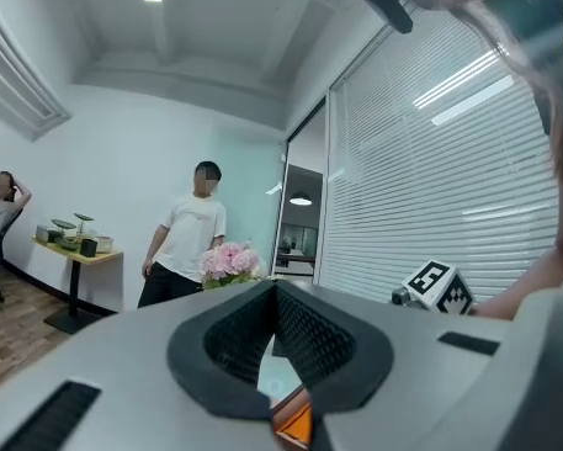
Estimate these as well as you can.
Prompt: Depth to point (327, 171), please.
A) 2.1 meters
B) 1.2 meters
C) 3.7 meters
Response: B)

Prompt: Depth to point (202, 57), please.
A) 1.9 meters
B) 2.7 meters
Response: A)

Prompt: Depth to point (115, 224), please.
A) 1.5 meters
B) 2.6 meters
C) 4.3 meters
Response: A)

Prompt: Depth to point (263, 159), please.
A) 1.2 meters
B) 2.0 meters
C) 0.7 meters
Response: B)

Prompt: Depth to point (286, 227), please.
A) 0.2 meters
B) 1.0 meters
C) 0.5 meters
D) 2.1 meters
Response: D)

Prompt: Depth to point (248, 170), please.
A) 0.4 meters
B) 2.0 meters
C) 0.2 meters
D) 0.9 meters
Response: B)

